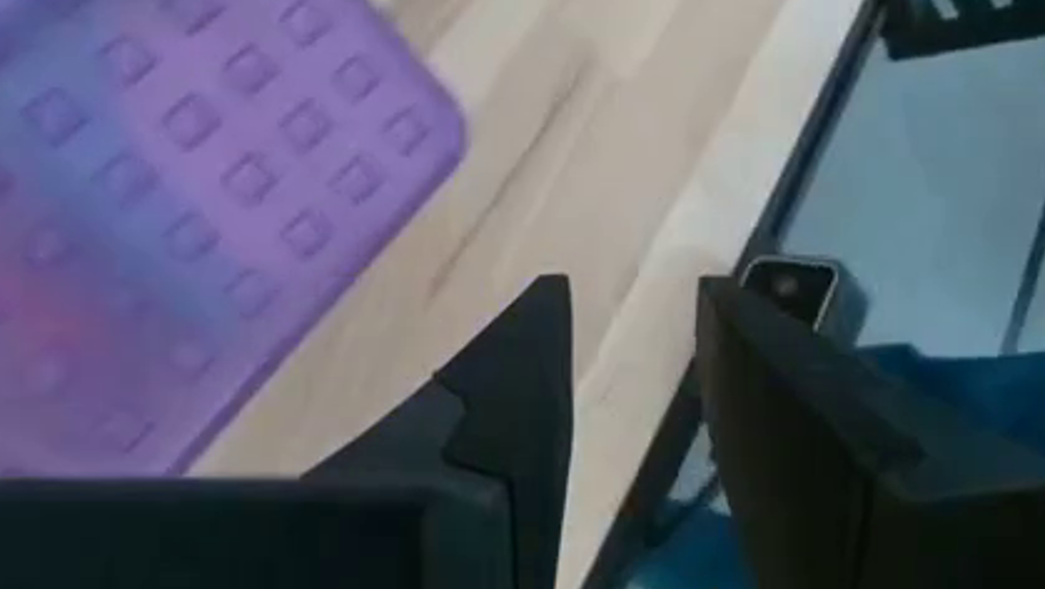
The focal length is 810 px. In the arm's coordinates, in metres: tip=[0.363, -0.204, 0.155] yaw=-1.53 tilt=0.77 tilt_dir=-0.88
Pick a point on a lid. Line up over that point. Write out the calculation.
Lid: at (58, 93)
Where the gripper would land: (356, 288)
Error right in the image ≈ -0.060 m
Error up in the image ≈ 0.038 m
Image right, in the arm's axes = (cos(yaw), sin(yaw)) = (cos(-1.53), sin(-1.53)) = (0.041, -0.999)
Image up, in the arm's axes = (-sin(yaw), cos(yaw)) = (0.999, 0.041)
Move = error right × image right + error up × image up = -0.060 × (0.041, -0.999) + 0.038 × (0.999, 0.041) = (0.036, 0.061) m
Goal = tip + move = (0.363, -0.204) + (0.036, 0.061) = (0.399, -0.143) m
Distance to move = √(0.036² + 0.061²) = 0.071 m
Lined up to begin with (within 0.02 m)? 0.071 ≥ 0.02, so no
